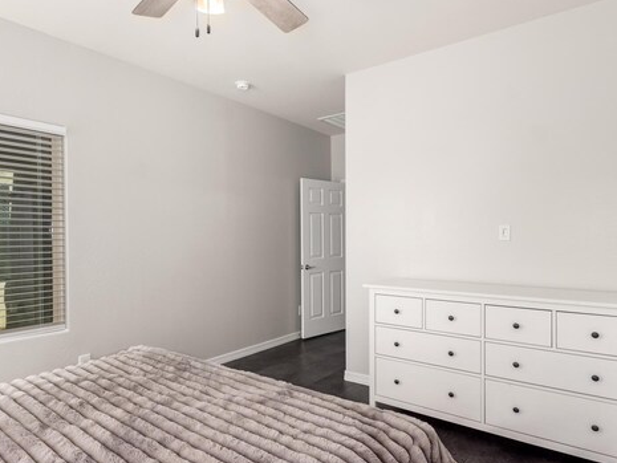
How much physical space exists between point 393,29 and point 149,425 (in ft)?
8.75

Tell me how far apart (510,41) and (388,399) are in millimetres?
2574

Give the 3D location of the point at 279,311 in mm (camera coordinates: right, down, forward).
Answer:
(-336, 917, 4662)

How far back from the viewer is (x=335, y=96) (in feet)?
13.0

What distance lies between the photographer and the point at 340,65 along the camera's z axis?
3.28m

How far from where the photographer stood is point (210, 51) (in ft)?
9.84

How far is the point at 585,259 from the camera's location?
247 centimetres

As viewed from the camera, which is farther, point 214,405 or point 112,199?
point 112,199

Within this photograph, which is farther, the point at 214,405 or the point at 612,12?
the point at 612,12

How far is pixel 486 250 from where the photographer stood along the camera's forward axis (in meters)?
2.83

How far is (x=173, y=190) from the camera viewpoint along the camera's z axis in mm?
3562

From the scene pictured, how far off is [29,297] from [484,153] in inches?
128

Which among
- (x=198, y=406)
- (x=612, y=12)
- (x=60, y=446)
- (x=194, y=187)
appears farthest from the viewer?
(x=194, y=187)

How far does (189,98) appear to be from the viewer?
12.1ft

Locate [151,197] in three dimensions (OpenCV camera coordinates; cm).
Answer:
(-131, -29, 339)

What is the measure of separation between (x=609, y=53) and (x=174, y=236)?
3.39m

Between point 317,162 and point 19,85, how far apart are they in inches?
130

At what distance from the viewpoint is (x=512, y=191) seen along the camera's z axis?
2735 mm

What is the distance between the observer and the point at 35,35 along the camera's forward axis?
8.84ft

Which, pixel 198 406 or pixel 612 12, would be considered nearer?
pixel 198 406

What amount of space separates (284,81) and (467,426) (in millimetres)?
3000

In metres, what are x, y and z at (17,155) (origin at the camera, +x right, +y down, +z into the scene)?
(-1.90, -0.50, 2.66)

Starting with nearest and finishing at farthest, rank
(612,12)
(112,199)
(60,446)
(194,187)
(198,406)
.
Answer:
(60,446) → (198,406) → (612,12) → (112,199) → (194,187)
